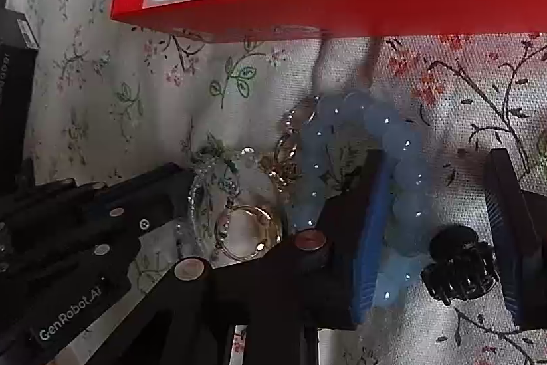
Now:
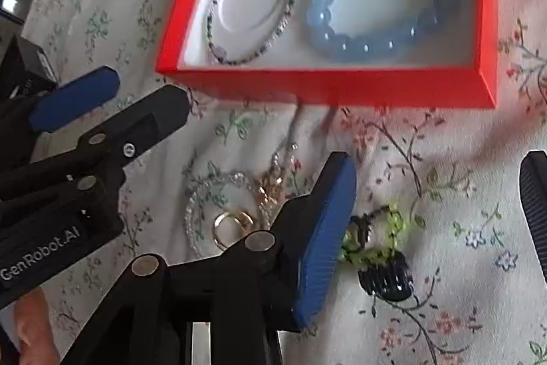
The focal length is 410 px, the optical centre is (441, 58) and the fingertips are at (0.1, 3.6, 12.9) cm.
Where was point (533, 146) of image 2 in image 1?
out of view
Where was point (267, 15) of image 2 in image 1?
out of view
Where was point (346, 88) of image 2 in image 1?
[395, 7]
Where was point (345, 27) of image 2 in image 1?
out of view
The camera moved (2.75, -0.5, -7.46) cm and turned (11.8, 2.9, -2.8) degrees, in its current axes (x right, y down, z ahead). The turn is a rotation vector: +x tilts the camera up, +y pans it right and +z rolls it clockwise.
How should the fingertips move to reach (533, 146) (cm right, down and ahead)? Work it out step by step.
Same point in image 1: out of view, so can't triangulate
Depth ≈ 18.0 cm
Right of the camera ≈ 4.2 cm
Down from the camera ≈ 4.0 cm
From the fingertips = (right, down, depth) − fingertips = (4.2, 4.0, 18.0) − (0.1, 3.6, 12.9) = (4.1, 0.4, 5.1) cm
Between the fingers? no
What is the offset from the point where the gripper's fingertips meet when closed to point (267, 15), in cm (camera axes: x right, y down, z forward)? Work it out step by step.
Same point in image 1: out of view, so can't triangulate
Depth ≈ 21.1 cm
Right of the camera ≈ -9.6 cm
Down from the camera ≈ -2.4 cm
From the fingertips = (right, down, depth) − fingertips = (-9.6, -2.4, 21.1) − (0.1, 3.6, 12.9) = (-9.7, -6.0, 8.2) cm
Between the fingers? no
